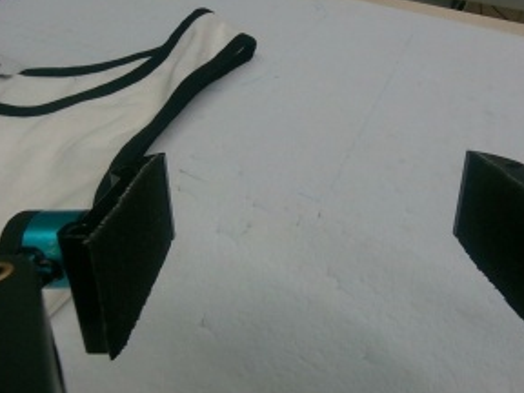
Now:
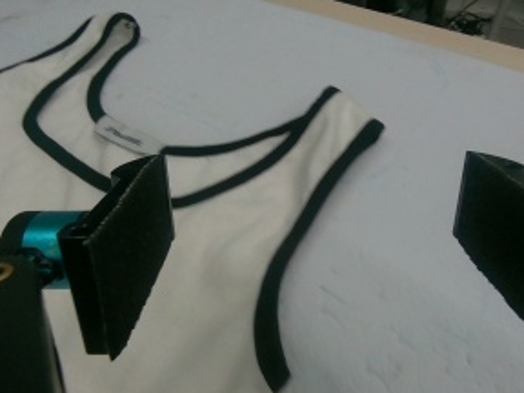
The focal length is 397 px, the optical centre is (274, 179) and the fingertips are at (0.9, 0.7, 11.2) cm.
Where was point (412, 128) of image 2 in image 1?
[287, 48]
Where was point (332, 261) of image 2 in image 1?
[192, 149]
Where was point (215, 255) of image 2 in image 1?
[69, 148]
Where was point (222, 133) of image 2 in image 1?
[94, 58]
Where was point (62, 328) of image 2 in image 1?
out of view
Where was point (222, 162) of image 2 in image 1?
[89, 79]
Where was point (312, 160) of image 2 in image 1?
[177, 65]
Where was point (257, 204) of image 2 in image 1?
[120, 108]
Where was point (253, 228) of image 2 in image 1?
[112, 125]
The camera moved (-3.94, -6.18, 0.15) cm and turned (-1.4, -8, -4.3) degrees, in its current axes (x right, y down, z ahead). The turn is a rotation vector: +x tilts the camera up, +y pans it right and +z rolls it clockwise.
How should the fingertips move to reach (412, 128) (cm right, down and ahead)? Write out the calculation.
Match in image 1: (287, 48)
Lens distortion: small
Corrected for the turn = (287, 48) rotated by (1.4, 8, 4.3) degrees = (354, 38)
Parallax in y = 38 - 128 = -90 px
Pixels from centre = 38 - 179 = -141 px
Depth = (focal length * move down - pixels from centre * move ahead) / parallax = (397 * (-6.18) - (-141) * 0.15) / (-90) = (-2453.46 - (-21.15)) / (-90) = -2432.31 / (-90) = 27.0 cm
Right of the camera = (x - centre x) * depth / focal length = (412 - 274) * 27.0 / 397 = 9.4 cm
Down from the camera = (y - centre y) * depth / focal length = (128 - 179) * 27.0 / 397 = -3.5 cm
Offset = (right, down, depth) - fingertips = (9.4, -3.5, 27.0) - (0.9, 0.7, 11.2) = (8.5, -4.2, 15.8) cm
Between the fingers? no
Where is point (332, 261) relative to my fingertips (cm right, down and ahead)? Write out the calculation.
Match in image 1: (192, 149)
Lens distortion: small
Corrected for the turn = (192, 149) rotated by (1.4, 8, 4.3) degrees = (251, 136)
Parallax in y = 136 - 261 = -125 px
Pixels from centre = 136 - 179 = -43 px
Depth = (focal length * move down - pixels from centre * move ahead) / parallax = (397 * (-6.18) - (-43) * 0.15) / (-125) = (-2453.46 - (-6.45)) / (-125) = -2447.01 / (-125) = 19.6 cm
Right of the camera = (x - centre x) * depth / focal length = (332 - 274) * 19.6 / 397 = 2.9 cm
Down from the camera = (y - centre y) * depth / focal length = (261 - 179) * 19.6 / 397 = 4.0 cm
Offset = (right, down, depth) - fingertips = (2.9, 4.0, 19.6) - (0.9, 0.7, 11.2) = (2.0, 3.3, 8.4) cm
Between the fingers? no
